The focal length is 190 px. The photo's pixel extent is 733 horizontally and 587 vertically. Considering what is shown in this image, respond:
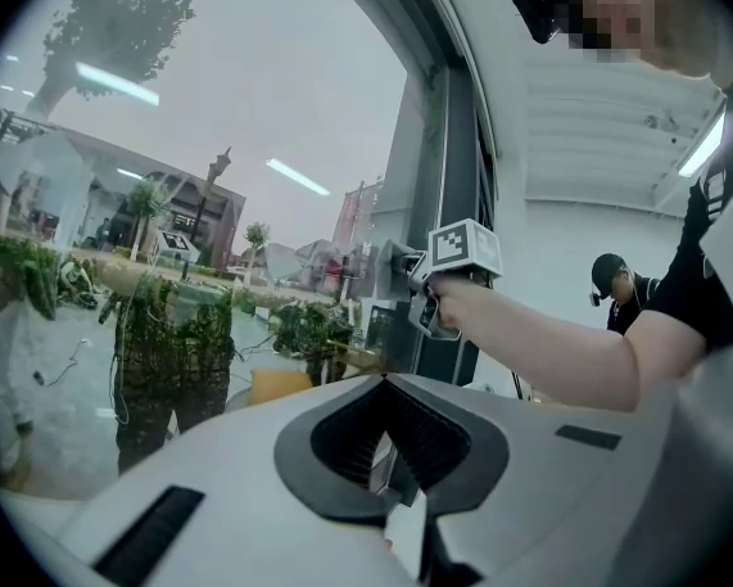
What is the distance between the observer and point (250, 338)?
0.415 meters

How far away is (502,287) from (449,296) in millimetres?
1369

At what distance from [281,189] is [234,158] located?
0.445 ft

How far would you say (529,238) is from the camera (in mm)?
1929

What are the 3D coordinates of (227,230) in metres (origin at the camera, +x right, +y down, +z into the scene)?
(-0.303, -0.132, 0.361)

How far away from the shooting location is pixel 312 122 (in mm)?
441

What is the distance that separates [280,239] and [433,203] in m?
0.520

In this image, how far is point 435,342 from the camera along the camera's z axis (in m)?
0.582

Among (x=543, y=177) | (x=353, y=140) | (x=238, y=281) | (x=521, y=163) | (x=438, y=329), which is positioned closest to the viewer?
(x=438, y=329)

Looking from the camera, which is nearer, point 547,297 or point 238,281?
point 238,281

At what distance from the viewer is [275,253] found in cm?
44.5

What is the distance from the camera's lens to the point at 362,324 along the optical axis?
628 mm

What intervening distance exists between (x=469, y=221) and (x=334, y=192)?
43.7 cm

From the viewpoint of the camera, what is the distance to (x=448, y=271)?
25.1 centimetres

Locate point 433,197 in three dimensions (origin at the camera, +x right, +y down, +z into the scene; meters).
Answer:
(0.240, -0.349, 0.627)

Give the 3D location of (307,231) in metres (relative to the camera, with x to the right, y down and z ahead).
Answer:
(-0.160, -0.164, 0.495)

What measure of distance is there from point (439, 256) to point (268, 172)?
44.4cm

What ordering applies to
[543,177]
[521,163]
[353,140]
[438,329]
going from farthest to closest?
1. [543,177]
2. [521,163]
3. [353,140]
4. [438,329]

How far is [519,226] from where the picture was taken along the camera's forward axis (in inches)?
47.74

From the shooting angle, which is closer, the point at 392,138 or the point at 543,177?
the point at 392,138

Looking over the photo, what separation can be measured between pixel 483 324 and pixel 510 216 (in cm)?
157.7

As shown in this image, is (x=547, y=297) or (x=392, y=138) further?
(x=547, y=297)

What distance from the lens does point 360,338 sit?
62.4 cm
